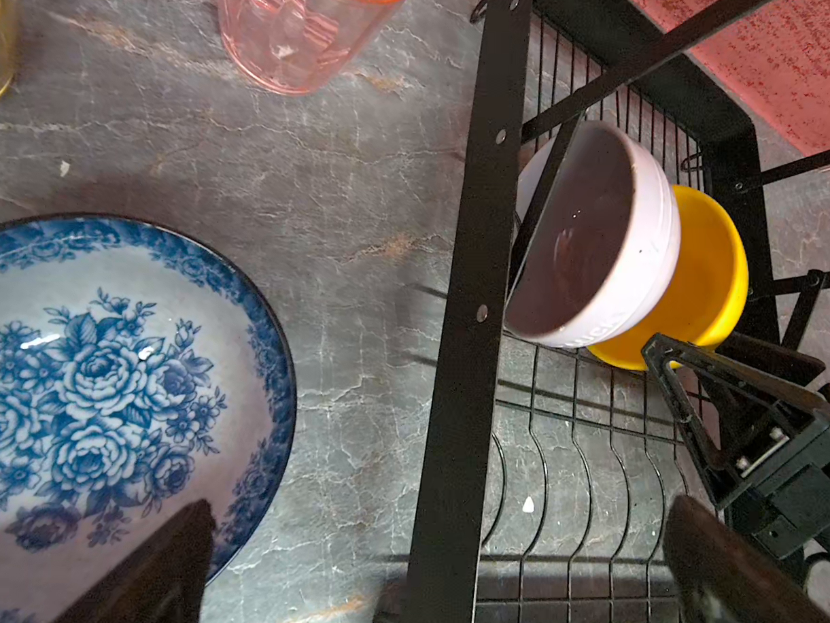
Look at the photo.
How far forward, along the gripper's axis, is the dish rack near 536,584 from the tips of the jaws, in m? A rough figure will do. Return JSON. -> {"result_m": 0.10}
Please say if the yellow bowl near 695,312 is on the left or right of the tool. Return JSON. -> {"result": "right"}
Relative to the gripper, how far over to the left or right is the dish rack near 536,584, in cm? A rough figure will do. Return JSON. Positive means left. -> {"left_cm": -6}
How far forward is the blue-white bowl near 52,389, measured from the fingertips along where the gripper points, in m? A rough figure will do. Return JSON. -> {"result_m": 0.07}
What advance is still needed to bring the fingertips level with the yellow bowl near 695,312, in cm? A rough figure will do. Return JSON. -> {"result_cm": 15}
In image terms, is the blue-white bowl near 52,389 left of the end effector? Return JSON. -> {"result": true}
